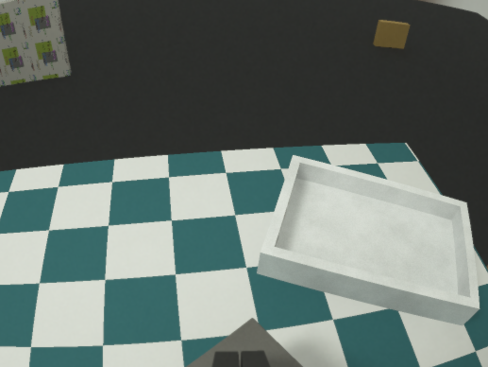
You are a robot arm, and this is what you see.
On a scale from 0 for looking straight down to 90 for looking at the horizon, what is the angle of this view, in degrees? 47
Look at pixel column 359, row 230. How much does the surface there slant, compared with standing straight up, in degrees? 90
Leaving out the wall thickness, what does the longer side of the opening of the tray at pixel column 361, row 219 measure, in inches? 4.8
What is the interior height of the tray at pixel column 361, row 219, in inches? 0.6
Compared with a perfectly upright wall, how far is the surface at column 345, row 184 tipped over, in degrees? 1
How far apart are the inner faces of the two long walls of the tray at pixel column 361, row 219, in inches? 3.1
